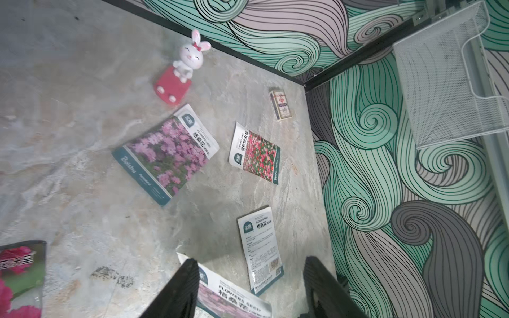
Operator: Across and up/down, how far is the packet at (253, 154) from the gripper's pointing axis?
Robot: Shift 0.007 metres to the right and 0.108 metres down.
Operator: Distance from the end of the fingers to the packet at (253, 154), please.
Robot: Close to 0.385 metres.
